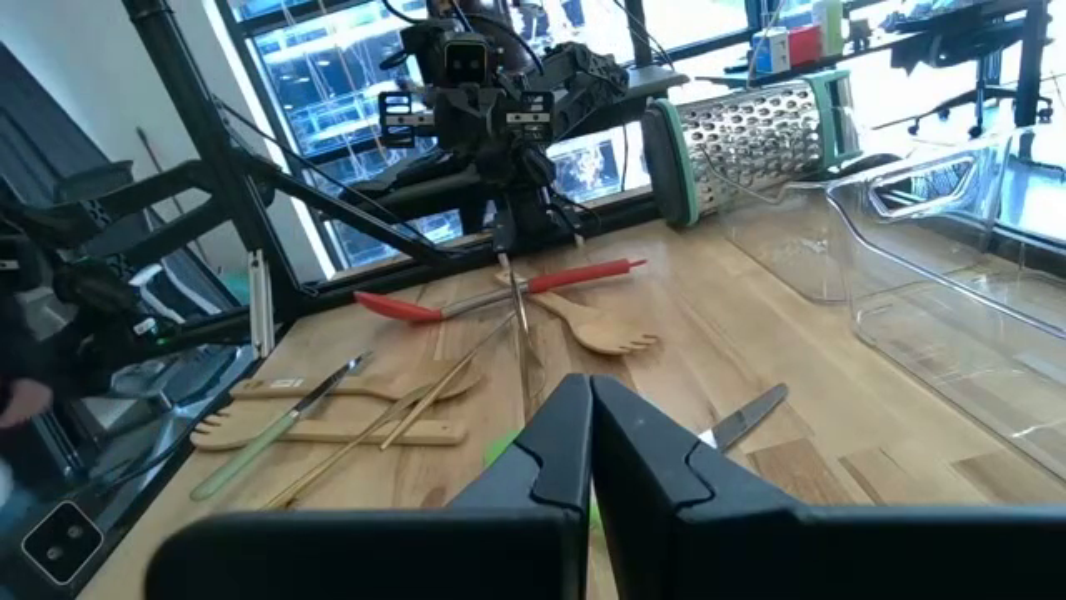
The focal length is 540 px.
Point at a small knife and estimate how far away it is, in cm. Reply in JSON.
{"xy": [205, 490], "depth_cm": 39.6}
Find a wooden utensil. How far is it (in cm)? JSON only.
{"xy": [602, 332], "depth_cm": 49.6}
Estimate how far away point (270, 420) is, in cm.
50.0
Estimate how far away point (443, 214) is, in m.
1.152
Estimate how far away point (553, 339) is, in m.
0.512
